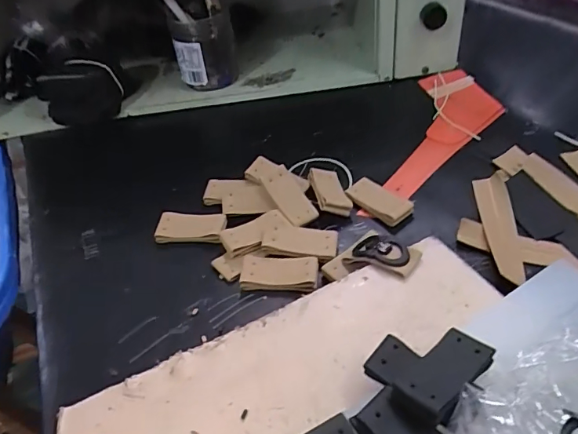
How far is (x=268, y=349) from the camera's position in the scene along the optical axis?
0.310m

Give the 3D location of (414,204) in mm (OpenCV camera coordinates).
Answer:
(120, -12, 437)

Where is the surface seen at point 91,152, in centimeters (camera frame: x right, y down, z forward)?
(-26.6, -8.6, 62.2)

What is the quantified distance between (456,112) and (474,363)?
387mm

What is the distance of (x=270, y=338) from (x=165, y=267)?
0.492 feet

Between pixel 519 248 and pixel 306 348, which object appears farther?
pixel 519 248

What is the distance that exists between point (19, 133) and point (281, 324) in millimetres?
502

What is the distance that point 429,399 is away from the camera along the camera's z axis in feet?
0.748

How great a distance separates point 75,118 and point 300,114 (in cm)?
29.7

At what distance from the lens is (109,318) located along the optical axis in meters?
0.388

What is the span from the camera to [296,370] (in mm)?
296

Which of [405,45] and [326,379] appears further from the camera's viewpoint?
[405,45]

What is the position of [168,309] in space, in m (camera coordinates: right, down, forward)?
(-0.099, 0.076, 0.378)

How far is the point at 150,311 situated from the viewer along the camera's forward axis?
382 mm

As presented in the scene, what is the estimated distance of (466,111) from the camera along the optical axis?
1.823ft

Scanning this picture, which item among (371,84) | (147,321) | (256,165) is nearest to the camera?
(147,321)

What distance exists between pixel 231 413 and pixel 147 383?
2.43 inches

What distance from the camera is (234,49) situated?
0.668 metres

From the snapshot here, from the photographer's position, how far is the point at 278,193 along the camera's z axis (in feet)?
1.431

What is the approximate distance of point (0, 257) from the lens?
456 millimetres

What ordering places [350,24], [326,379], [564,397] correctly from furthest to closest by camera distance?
[350,24] → [326,379] → [564,397]

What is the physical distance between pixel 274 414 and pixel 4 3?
78.4cm
